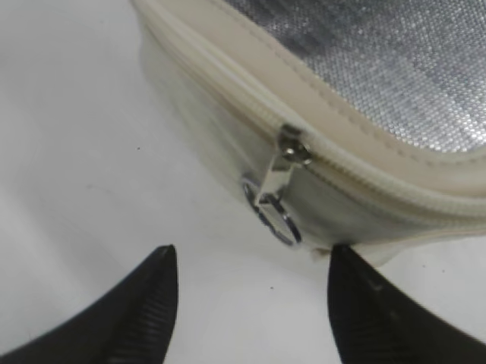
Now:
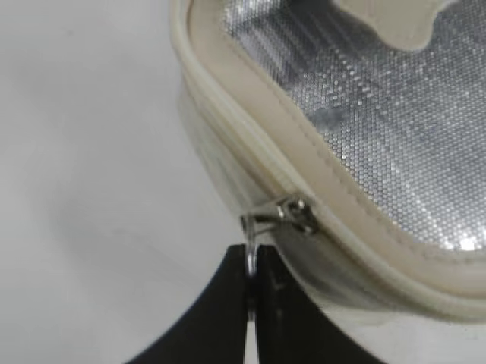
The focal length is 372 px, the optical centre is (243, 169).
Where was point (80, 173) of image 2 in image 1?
[51, 138]
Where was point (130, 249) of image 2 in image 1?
[104, 209]
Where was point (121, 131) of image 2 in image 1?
[91, 95]
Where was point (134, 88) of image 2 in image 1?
[103, 51]
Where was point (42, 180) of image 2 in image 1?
[13, 147]
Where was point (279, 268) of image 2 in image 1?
on the gripper
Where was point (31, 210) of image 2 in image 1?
[3, 177]
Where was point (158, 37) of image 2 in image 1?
[125, 0]
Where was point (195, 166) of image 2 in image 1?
[167, 126]
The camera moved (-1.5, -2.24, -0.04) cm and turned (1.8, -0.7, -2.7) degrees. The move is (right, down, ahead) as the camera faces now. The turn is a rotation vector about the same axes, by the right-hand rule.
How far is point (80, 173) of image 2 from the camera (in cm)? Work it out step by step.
Match in image 1: (51, 138)
Lens distortion: small
Corrected for the turn = (51, 138) rotated by (-1.8, 0.7, 2.7) degrees = (59, 141)
Disparity in y = 141 - 173 = -32 px
Pixels from centre = 141 - 169 = -28 px
Depth = (focal length × move down - pixels from centre × move ahead) / disparity = (372 × (-2.24) - (-28) × (-0.04)) / (-32) = (-833.28 - 1.12) / (-32) = -834.4 / (-32) = 26.1 cm
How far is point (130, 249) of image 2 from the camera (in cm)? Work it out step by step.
Match in image 1: (104, 209)
Lens distortion: small
Corrected for the turn = (104, 209) rotated by (-1.8, 0.7, 2.7) degrees = (107, 214)
Disparity in y = 214 - 249 = -35 px
Pixels from centre = 214 - 169 = 45 px
Depth = (focal length × move down - pixels from centre × move ahead) / disparity = (372 × (-2.24) - 45 × (-0.04)) / (-35) = (-833.28 - (-1.8)) / (-35) = -831.48 / (-35) = 23.8 cm
